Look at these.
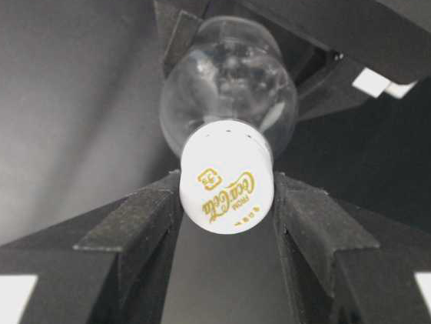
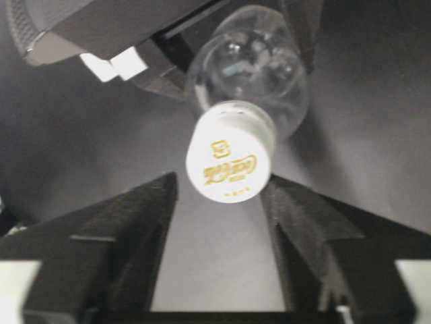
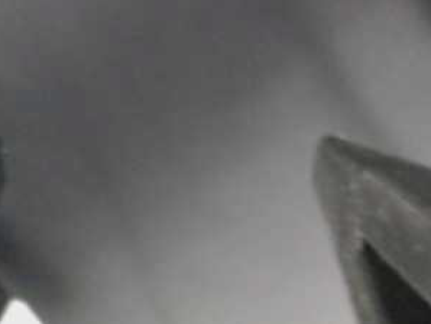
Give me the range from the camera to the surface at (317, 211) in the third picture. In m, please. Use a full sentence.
The range from the camera to the surface at (317, 211) in the third picture is 0.435 metres.

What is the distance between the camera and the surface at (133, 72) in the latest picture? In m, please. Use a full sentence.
The surface at (133, 72) in the latest picture sits 0.439 metres from the camera.

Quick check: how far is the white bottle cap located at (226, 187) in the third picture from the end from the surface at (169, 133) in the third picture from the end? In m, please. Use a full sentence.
The 3D distance between the white bottle cap located at (226, 187) in the third picture from the end and the surface at (169, 133) in the third picture from the end comes to 0.075 metres.

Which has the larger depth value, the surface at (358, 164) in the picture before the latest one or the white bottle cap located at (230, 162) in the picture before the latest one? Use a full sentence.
Comparing the white bottle cap located at (230, 162) in the picture before the latest one and the surface at (358, 164) in the picture before the latest one, the more distant object is the surface at (358, 164) in the picture before the latest one.

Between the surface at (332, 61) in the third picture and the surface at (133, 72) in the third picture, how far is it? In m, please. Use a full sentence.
The vector from the surface at (133, 72) in the third picture to the surface at (332, 61) in the third picture has a length of 0.094 metres.

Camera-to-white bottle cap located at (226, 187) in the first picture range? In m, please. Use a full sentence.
The white bottle cap located at (226, 187) in the first picture appears at a camera distance of 0.150 metres.

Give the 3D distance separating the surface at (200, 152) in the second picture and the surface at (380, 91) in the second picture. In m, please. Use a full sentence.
In the real scene, the surface at (200, 152) in the second picture and the surface at (380, 91) in the second picture are separated by 0.221 metres, point to point.

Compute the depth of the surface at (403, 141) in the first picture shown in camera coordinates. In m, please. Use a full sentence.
The depth at the surface at (403, 141) in the first picture shown is 0.350 metres.

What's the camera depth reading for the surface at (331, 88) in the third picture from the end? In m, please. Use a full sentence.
Looking through the camera, the surface at (331, 88) in the third picture from the end is about 0.242 metres away.

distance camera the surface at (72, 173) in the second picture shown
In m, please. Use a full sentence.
Along the camera's viewing axis, the surface at (72, 173) in the second picture shown is 0.405 metres out.

